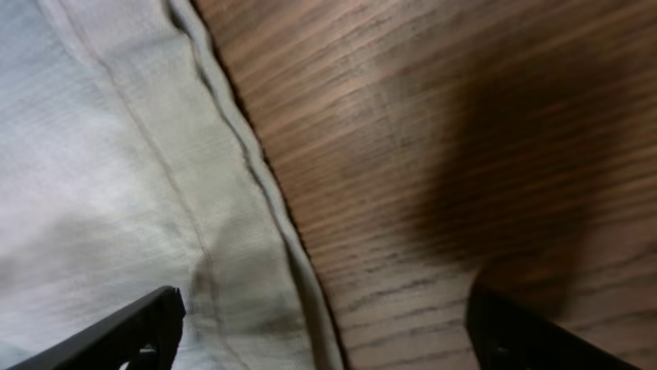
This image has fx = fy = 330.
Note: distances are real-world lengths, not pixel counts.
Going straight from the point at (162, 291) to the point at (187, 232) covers 3.5 centimetres.
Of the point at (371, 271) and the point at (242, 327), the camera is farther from the point at (242, 327).
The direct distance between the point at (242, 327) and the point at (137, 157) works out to 7.2 centimetres.
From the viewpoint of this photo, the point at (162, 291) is 8.6 centimetres away.
